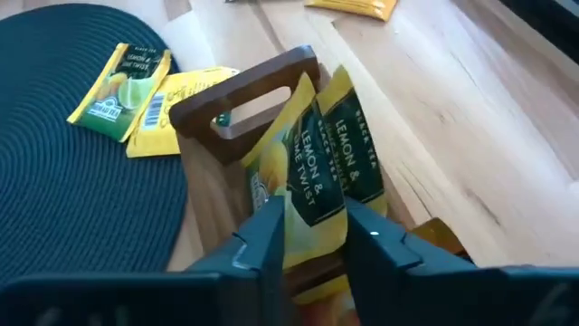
Report the point-to-point distance between the point at (99, 21) and the point at (366, 213). (Unit: meters) Roughly is fine. Tell me briefly. Estimated: 0.30 metres.
Depth ordering question: the point at (225, 213) in front of the point at (462, 166) relative to the camera? Yes or no? yes
Is the gap between the camera and the point at (99, 21) smaller than 0.4 metres? Yes or no? yes
Find the distance between the point at (373, 84) and the camera. (Unit: meters) Roughly is fine. Tell me briefly. 0.18 metres.
